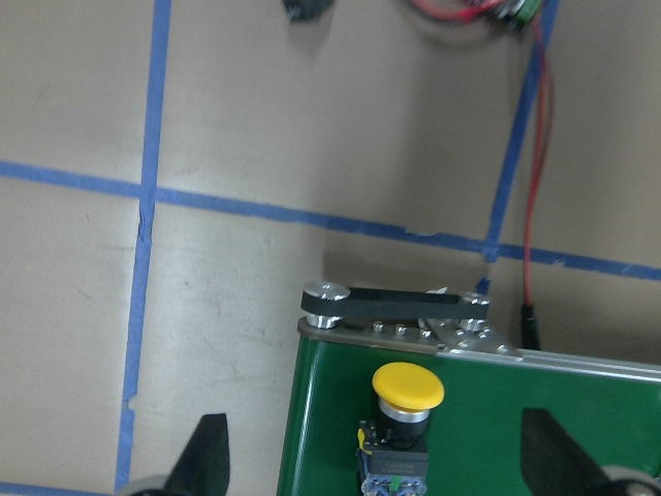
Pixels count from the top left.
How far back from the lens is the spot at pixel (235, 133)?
Maybe 34.7 cm.
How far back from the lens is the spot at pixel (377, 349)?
Maybe 30.6 cm.
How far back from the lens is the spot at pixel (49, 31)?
Maybe 32.7 cm.
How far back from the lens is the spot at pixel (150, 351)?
Maybe 37.5 cm.
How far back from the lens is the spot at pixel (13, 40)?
Maybe 32.6 cm.
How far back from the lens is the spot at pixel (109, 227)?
Maybe 35.4 cm.
